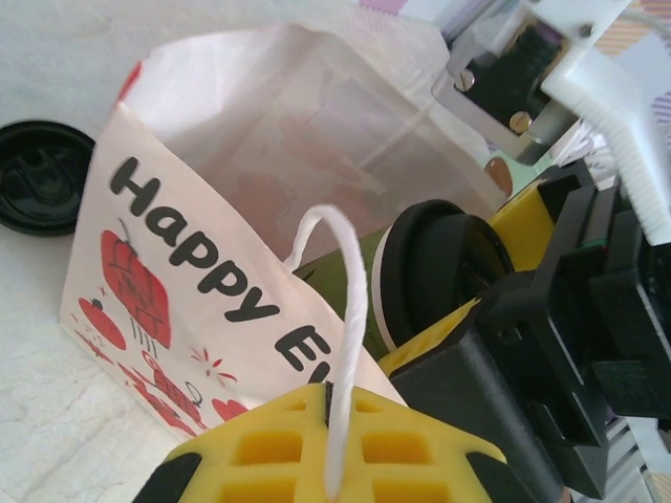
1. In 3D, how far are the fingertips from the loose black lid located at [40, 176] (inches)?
13.3 in
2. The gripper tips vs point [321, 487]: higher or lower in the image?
higher
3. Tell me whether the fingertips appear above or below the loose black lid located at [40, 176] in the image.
below
